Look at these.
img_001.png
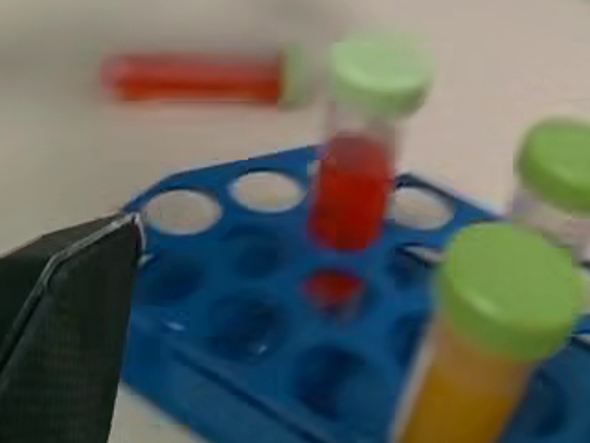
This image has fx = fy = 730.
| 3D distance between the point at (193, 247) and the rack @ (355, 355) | 2.6 inches |
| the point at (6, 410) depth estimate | 2.5 inches |
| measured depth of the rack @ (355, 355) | 8.9 inches |
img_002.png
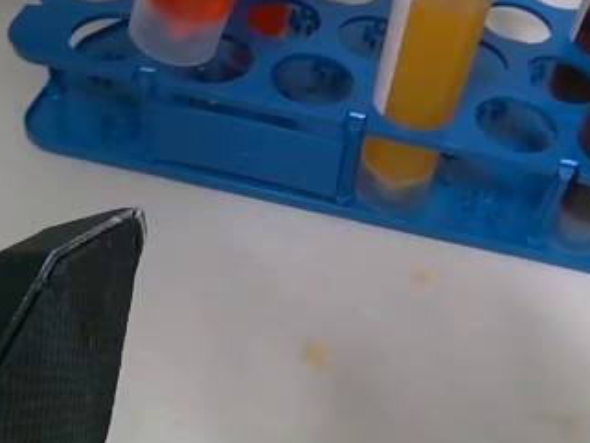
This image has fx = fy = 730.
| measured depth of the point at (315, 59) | 9.5 inches |
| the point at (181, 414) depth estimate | 8.2 inches |
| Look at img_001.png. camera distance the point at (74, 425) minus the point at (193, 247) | -6.8 inches |
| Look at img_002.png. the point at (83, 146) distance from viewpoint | 10.3 inches |
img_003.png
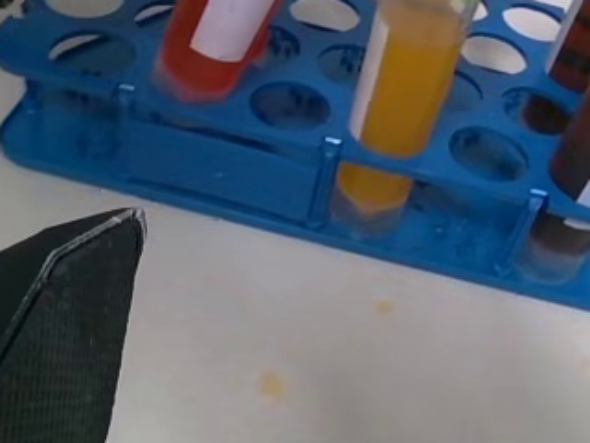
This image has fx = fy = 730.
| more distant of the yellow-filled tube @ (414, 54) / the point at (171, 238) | the point at (171, 238) |
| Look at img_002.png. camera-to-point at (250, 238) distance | 10.0 inches |
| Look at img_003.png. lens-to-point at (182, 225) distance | 10.7 inches |
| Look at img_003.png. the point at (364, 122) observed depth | 8.8 inches |
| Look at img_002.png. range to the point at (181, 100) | 9.4 inches |
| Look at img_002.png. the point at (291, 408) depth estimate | 8.4 inches |
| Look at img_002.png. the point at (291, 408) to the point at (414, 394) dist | 1.5 inches |
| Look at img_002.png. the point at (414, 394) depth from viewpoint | 8.7 inches |
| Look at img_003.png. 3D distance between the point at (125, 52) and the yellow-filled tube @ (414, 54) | 4.2 inches |
